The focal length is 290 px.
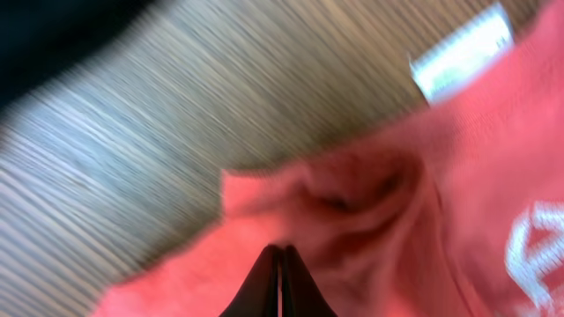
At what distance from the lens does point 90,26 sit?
3.86 inches

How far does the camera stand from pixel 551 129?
0.105 metres

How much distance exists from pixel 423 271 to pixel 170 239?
0.363 feet

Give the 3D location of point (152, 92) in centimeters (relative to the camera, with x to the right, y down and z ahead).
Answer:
(-4.8, -2.5, 10.5)

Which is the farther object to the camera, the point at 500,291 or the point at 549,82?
the point at 500,291

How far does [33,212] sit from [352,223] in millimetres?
136

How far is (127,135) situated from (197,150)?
1.10 inches

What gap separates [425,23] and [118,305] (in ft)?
0.581

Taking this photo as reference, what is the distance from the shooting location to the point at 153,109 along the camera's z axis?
0.353 feet

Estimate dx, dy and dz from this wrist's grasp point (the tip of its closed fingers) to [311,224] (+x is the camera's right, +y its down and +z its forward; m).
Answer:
(0.013, -0.007, 0.022)

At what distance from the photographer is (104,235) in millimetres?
126

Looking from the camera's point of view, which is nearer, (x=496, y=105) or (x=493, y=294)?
(x=496, y=105)

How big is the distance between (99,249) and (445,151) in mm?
153

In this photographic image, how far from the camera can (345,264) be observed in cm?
12.1

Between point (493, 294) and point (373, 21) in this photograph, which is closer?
point (373, 21)

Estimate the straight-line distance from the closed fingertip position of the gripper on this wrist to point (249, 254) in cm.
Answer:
3.2

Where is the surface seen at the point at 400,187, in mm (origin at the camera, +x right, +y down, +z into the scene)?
(46, 11, 112)

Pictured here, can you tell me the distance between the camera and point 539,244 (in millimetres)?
119

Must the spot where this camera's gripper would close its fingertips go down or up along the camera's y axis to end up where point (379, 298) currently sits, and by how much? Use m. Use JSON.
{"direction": "down", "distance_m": 0.028}

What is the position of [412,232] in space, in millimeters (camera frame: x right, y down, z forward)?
(53, 30, 116)

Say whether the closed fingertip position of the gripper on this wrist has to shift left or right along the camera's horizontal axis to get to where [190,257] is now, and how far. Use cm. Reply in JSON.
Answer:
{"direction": "left", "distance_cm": 3.9}

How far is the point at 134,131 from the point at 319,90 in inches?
2.85

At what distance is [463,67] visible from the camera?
101 millimetres

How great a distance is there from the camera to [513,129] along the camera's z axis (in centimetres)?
10.6

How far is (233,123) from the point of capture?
10.9 cm
